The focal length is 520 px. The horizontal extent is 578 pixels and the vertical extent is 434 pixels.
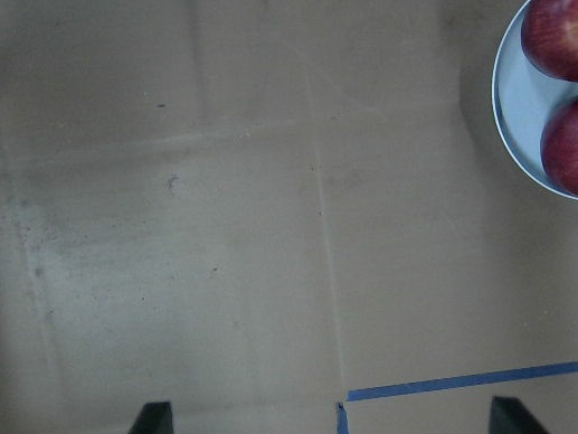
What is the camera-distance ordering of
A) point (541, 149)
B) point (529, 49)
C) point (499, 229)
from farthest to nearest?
point (499, 229) > point (541, 149) > point (529, 49)

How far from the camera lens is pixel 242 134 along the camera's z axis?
1.396ft

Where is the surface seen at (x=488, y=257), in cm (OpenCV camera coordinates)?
(17.0, 3.5, 44.0)

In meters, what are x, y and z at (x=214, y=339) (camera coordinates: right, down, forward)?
(-0.065, 0.106, 0.449)

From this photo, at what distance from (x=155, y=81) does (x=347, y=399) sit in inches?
12.49

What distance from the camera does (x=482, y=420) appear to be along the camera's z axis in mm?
460

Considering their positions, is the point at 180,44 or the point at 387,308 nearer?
the point at 180,44

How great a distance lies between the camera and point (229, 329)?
44.8cm

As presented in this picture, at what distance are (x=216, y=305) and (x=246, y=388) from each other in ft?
0.261

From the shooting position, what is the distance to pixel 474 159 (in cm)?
42.9

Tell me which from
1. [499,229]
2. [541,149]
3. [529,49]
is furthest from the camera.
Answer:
[499,229]

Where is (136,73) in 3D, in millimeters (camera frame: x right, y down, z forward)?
(-122, -116, 418)

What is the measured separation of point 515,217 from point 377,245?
120 millimetres

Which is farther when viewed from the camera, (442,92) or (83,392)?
(83,392)

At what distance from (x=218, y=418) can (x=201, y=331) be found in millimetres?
82

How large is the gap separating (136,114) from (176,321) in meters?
0.177

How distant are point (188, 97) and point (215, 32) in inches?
2.19

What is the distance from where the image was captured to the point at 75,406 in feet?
1.497

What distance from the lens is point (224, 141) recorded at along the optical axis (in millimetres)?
426

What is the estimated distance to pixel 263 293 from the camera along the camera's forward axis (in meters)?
0.444

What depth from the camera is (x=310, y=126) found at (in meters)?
0.425

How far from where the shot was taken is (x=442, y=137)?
0.426 metres

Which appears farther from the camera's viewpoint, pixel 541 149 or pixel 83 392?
pixel 83 392
